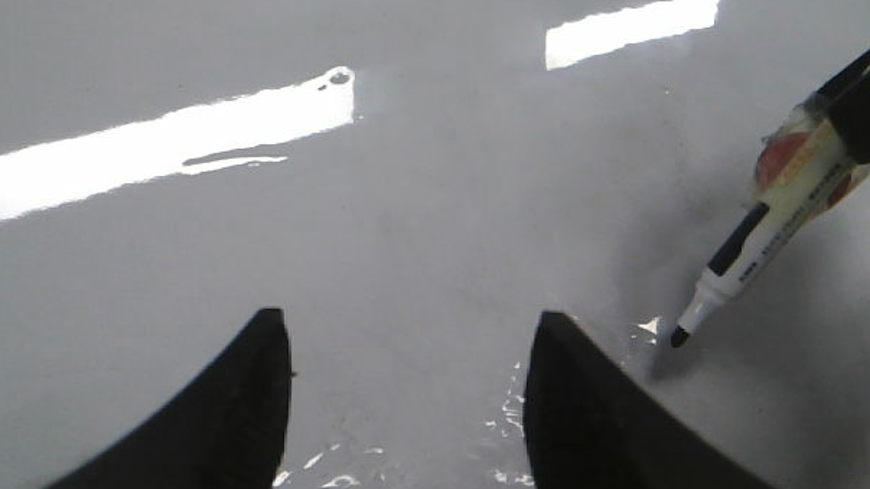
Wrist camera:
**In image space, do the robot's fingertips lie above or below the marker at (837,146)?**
Below.

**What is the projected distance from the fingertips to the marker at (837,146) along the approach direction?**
0.118 metres.

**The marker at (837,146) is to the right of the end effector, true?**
Yes.

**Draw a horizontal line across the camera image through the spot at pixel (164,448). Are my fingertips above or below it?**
Above.

